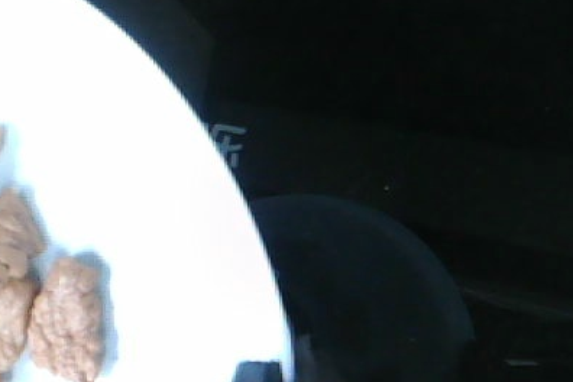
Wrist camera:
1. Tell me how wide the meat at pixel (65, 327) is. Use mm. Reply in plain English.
From the image, the width of the meat at pixel (65, 327) is estimated at 15mm.
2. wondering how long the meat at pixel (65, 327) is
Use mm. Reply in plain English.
The maximum extent of the meat at pixel (65, 327) is roughly 24mm.
